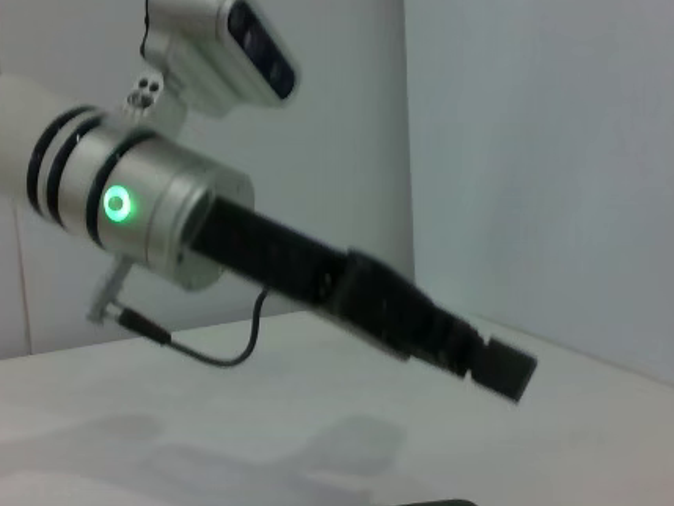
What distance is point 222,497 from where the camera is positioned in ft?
1.719

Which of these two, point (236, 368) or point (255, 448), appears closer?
point (255, 448)

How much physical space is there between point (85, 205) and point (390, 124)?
0.590 m

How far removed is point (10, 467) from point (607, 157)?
0.457 m

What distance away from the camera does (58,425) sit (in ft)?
2.087

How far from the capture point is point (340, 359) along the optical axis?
2.497 ft

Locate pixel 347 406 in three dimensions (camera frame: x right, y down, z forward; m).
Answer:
(0.008, 0.106, 0.657)

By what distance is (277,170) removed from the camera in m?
0.877

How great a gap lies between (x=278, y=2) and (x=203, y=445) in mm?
426

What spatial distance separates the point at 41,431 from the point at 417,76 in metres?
0.476

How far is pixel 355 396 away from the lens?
2.212 feet

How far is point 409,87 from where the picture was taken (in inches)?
35.97

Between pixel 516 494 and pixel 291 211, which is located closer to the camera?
pixel 516 494

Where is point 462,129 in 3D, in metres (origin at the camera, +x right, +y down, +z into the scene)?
(0.111, -0.110, 0.847)

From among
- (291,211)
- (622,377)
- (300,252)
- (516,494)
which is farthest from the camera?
(291,211)

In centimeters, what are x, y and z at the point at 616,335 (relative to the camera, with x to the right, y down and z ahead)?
(20.9, 6.2, 71.9)

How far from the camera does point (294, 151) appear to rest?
0.882 m

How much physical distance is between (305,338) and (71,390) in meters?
0.206

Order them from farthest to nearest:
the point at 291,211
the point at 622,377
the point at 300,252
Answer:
the point at 291,211, the point at 622,377, the point at 300,252

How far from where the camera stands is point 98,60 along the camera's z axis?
30.53 inches

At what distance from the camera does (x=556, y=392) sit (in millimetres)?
677

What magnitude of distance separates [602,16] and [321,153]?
1.001ft
